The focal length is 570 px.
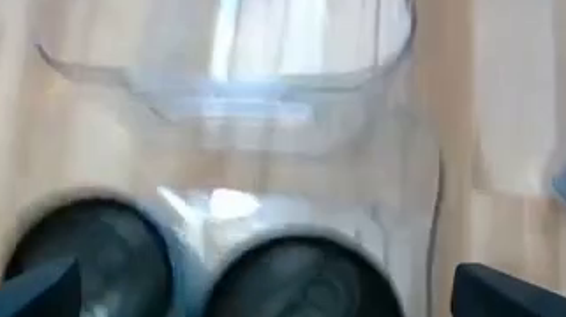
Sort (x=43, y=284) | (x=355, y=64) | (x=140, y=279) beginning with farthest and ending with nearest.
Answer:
(x=355, y=64) → (x=140, y=279) → (x=43, y=284)

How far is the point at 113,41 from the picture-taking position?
0.367 m

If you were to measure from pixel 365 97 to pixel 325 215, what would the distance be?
75 mm

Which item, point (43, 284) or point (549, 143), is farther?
point (549, 143)

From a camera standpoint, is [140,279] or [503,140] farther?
[503,140]

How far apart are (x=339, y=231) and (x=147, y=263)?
177 mm

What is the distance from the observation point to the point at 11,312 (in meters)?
0.076

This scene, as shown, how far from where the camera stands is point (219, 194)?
0.327 metres

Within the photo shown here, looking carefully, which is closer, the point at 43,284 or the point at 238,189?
the point at 43,284

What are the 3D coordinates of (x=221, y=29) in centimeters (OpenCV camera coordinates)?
(-4.0, -8.2, 36.5)

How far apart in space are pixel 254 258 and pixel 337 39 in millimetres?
231

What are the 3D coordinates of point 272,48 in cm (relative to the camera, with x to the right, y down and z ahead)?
(-0.8, -6.8, 35.8)

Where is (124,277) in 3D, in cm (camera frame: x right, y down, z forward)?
(-4.4, 3.3, 15.2)

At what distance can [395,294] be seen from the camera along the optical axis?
0.485 ft

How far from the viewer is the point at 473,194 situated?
1.052 feet

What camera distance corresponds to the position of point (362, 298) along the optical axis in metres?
0.148

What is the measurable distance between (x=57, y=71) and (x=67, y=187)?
0.269ft

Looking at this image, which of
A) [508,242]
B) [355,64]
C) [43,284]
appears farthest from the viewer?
[355,64]

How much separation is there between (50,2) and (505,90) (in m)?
0.295

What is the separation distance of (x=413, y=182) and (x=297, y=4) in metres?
0.134

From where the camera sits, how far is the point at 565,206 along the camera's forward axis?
31.3 centimetres

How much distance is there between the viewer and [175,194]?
0.329 metres

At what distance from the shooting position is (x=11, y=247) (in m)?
0.156
